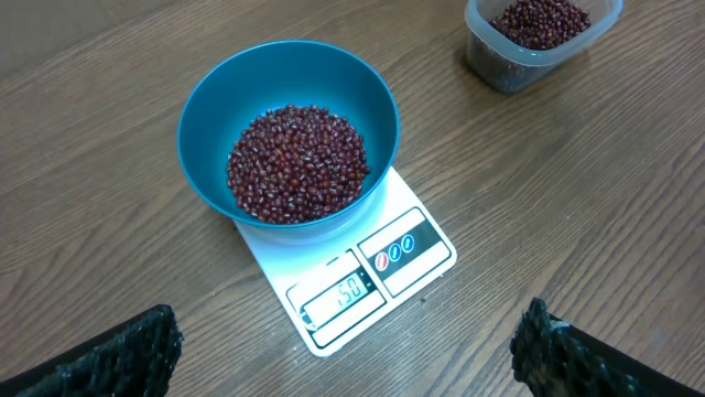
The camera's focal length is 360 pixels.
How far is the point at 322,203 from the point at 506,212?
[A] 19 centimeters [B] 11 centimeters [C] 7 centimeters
[A] 19 centimeters
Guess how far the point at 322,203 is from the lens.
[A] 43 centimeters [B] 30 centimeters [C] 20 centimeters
[B] 30 centimeters
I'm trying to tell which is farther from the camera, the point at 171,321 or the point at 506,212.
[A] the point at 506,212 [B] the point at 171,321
[A] the point at 506,212
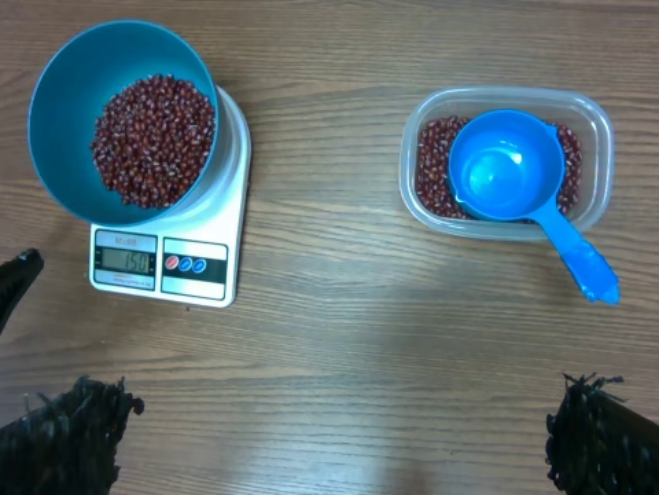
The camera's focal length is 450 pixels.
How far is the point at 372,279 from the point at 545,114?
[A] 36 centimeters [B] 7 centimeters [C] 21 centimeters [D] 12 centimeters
[C] 21 centimeters
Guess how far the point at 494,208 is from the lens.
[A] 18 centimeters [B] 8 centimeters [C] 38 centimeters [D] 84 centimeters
[C] 38 centimeters
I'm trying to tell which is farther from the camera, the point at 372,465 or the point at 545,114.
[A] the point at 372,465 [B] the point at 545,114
[A] the point at 372,465
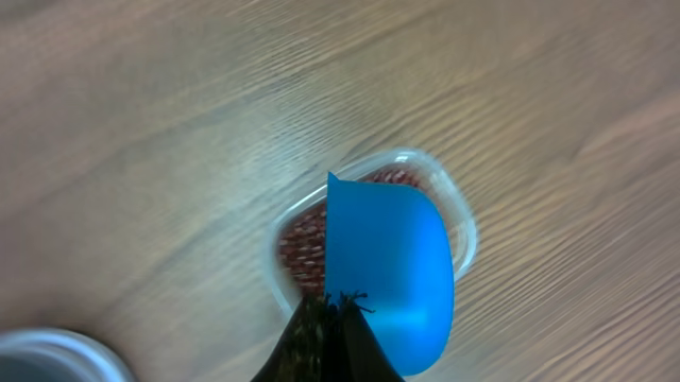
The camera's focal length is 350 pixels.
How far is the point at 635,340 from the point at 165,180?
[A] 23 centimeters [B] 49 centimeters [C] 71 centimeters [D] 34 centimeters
[B] 49 centimeters
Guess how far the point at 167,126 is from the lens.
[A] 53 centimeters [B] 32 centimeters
[B] 32 centimeters
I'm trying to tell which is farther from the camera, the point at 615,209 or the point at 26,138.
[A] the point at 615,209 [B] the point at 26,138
[A] the point at 615,209
